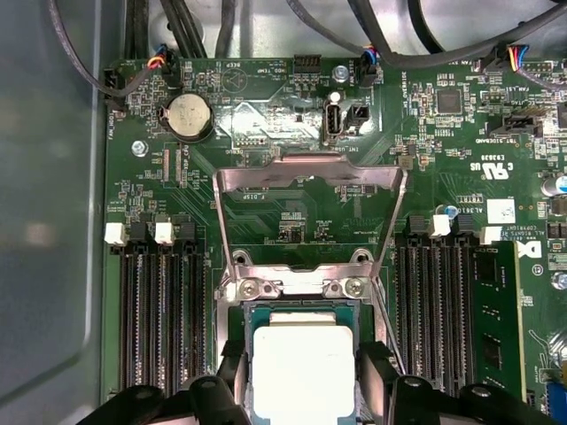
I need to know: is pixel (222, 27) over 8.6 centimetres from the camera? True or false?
True
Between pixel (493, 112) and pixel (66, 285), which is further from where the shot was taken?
Pixel (493, 112)
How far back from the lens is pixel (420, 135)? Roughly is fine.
Approximately 17 centimetres
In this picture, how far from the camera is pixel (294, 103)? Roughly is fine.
Approximately 17 centimetres
